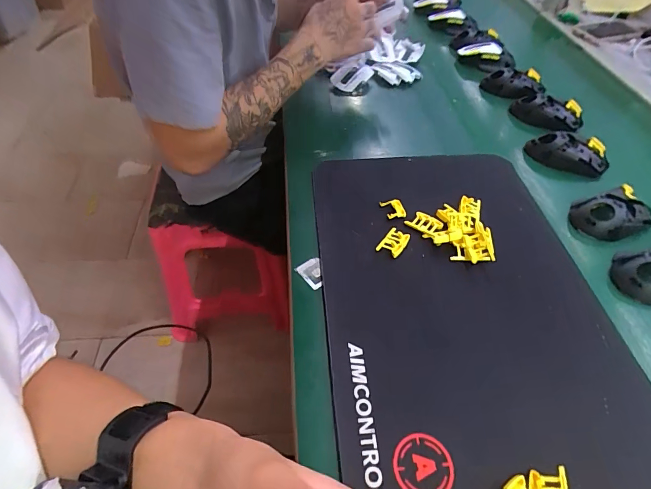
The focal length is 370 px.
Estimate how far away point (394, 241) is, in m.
0.434
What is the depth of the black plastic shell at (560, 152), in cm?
58.4
